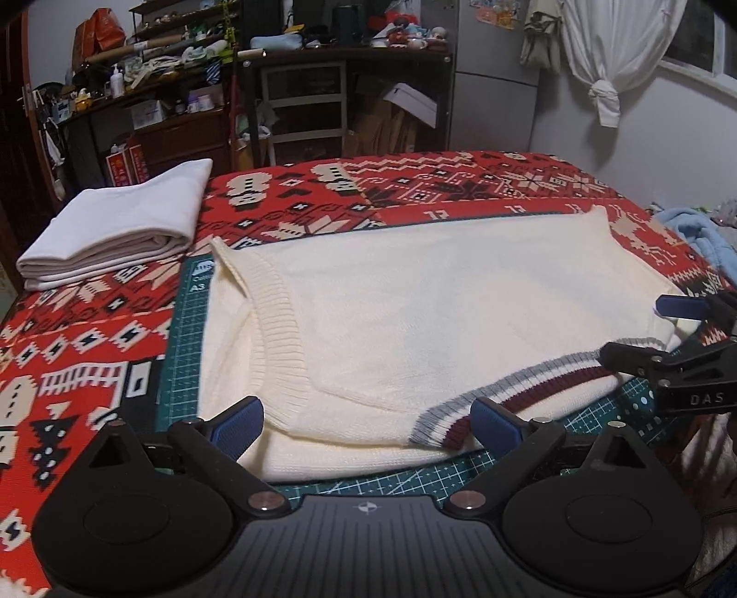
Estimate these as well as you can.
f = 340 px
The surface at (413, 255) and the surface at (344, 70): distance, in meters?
1.794 metres

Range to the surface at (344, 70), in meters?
1.491 metres

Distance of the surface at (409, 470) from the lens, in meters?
0.161 metres

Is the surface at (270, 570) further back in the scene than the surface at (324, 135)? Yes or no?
no

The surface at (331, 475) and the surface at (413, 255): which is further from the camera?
the surface at (413, 255)

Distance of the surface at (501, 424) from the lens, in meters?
0.116 metres

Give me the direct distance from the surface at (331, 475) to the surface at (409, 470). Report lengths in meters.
0.039 metres

